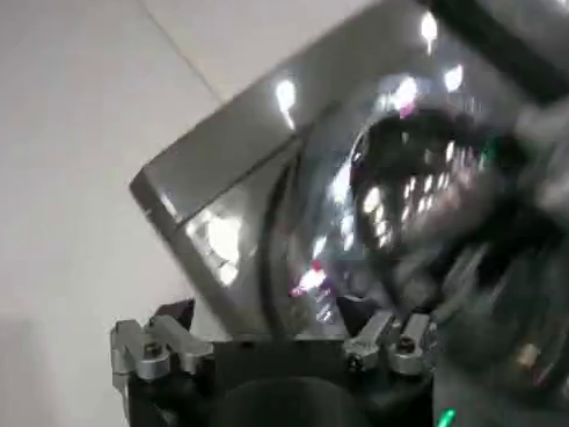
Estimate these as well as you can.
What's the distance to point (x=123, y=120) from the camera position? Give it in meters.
about 1.494 meters
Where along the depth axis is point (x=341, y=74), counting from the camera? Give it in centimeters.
about 71.6 centimeters
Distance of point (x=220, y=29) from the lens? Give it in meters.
about 1.634 meters
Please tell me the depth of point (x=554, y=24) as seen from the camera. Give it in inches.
about 29.4 inches
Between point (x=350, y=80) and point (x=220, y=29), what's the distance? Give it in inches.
about 45.0 inches
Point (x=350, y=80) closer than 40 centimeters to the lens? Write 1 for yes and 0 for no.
0
